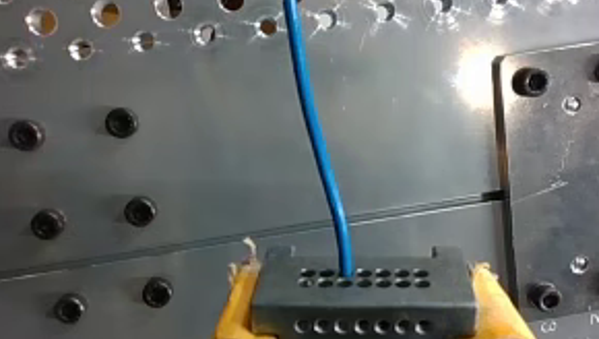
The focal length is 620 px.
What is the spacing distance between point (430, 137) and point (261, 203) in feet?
0.21

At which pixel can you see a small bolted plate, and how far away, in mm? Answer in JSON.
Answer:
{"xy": [562, 174], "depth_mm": 220}

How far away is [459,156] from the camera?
0.22 meters

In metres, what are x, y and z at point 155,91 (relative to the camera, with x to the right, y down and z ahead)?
(-0.047, -0.026, 0.214)

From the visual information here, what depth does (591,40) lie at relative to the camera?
21.7 cm

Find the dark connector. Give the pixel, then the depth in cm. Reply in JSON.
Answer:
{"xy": [362, 296], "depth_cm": 11.0}

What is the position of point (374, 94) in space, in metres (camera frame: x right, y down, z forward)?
(0.026, -0.026, 0.217)

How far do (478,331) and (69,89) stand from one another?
159 millimetres

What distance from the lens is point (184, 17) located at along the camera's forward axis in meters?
0.21

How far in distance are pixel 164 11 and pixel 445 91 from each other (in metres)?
0.10

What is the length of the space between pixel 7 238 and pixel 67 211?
0.02 meters

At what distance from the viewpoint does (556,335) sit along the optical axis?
0.23m

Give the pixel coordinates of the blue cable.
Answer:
[308, 94]

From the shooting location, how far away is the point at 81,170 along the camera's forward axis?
0.712ft

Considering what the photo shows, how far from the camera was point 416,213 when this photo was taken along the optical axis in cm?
22.5

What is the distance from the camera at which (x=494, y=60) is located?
217 mm

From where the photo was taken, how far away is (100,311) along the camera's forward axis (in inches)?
8.87
